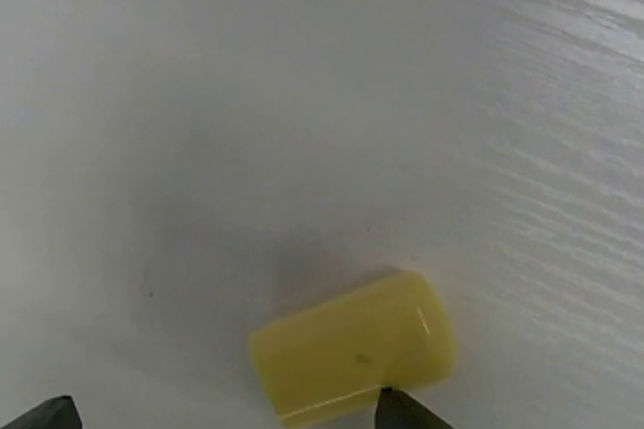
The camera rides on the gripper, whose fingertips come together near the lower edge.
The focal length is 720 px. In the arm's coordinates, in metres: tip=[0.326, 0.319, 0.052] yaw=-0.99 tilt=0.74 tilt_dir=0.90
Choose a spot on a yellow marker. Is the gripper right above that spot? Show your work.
Yellow marker: at (327, 358)
Where the gripper would land: (259, 379)
Error right in the image ≈ 0.018 m
Error up in the image ≈ 0.010 m
Image right, in the arm's axes = (cos(yaw), sin(yaw)) = (cos(-0.99), sin(-0.99)) = (0.549, -0.836)
Image up, in the arm's axes = (-sin(yaw), cos(yaw)) = (0.836, 0.549)
Move = error right × image right + error up × image up = 0.018 × (0.549, -0.836) + 0.010 × (0.836, 0.549) = (0.018, -0.010) m
Goal = tip + move = (0.326, 0.319) + (0.018, -0.010) = (0.344, 0.309) m
Distance to move = √(0.018² + (-0.010)²) = 0.021 m
Lined up (within 0.02 m)? 0.021 ≥ 0.02, so no
